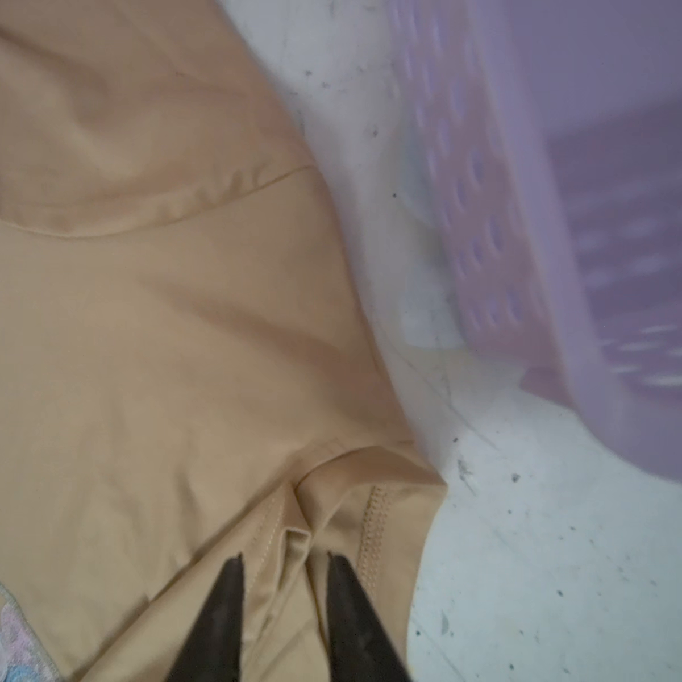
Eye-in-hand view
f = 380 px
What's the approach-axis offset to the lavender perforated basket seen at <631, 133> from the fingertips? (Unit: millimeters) Looks like 77 millimeters.
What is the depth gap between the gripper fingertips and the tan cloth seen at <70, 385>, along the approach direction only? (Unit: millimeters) That'd be 82 millimeters.
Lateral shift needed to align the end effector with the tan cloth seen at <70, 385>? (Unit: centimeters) Approximately 9.1 centimeters to the left.
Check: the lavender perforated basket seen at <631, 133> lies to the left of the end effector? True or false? false
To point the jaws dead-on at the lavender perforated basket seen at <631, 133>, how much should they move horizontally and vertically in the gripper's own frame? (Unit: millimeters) Move the gripper 113 millimeters to the right and 93 millimeters up.
